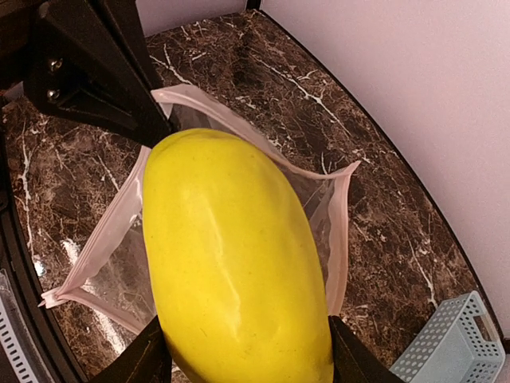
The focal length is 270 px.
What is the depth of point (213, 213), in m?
0.070
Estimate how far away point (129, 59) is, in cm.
9.7
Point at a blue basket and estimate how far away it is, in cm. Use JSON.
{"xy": [450, 351], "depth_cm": 37.7}
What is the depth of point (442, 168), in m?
0.472
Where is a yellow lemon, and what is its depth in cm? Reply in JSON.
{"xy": [236, 277], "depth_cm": 6.6}
